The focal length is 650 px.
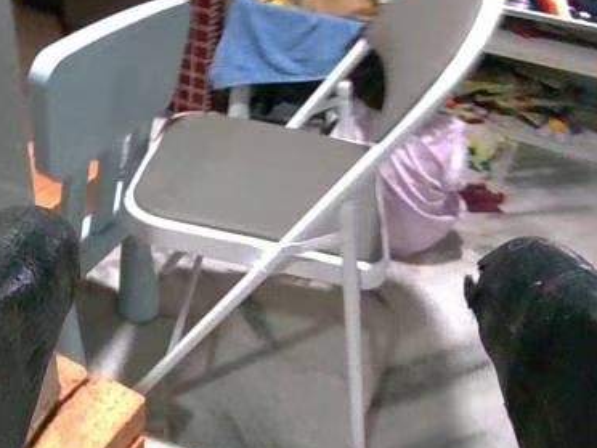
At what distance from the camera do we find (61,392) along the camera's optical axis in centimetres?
79.6

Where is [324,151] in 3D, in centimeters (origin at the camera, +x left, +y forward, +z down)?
(-3.8, 102.4, -11.3)

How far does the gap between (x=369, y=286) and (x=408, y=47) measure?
1.008 feet

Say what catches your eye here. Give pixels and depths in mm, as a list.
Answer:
- pale plastic chair (101, 68): 769 mm

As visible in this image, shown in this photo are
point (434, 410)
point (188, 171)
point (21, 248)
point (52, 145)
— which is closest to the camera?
point (21, 248)

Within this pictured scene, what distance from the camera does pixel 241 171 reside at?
0.94m

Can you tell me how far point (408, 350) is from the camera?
1.21 metres

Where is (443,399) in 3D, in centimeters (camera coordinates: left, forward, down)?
(-24.1, 112.7, 29.5)

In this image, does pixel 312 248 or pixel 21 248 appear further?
pixel 312 248

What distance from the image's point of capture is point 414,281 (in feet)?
4.51

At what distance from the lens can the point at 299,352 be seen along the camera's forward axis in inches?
45.48

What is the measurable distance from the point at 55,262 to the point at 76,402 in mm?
779

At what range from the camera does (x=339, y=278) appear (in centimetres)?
83.6

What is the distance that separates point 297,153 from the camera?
1.01 metres

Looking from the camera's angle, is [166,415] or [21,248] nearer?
[21,248]

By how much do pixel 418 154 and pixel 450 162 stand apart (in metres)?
0.07

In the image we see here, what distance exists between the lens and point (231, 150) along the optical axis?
0.98m

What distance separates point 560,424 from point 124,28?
0.79 metres
